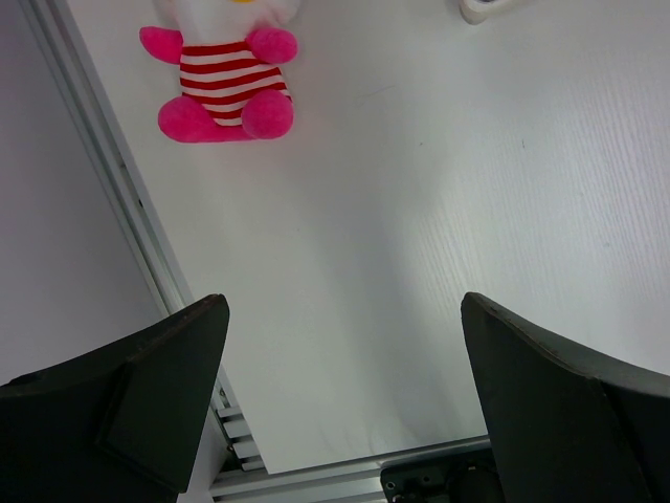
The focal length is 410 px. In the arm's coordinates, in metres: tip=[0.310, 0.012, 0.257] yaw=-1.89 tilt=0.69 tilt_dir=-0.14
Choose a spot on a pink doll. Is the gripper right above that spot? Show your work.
Pink doll: at (228, 46)
Where the gripper would land: (384, 222)
Gap right in the image ≈ -0.111 m
Gap up in the image ≈ 0.137 m
Image right, in the arm's axes = (cos(yaw), sin(yaw)) = (cos(-1.89), sin(-1.89)) = (-0.314, -0.949)
Image up, in the arm's axes = (-sin(yaw), cos(yaw)) = (0.949, -0.314)
Move = gap right × image right + gap up × image up = -0.111 × (-0.314, -0.949) + 0.137 × (0.949, -0.314) = (0.165, 0.062) m
Target = tip + move = (0.310, 0.012) + (0.165, 0.062) = (0.475, 0.074) m
Length of the move = √(0.165² + 0.062²) = 0.176 m
Lined up (within 0.02 m)? 0.176 ≥ 0.02, so no
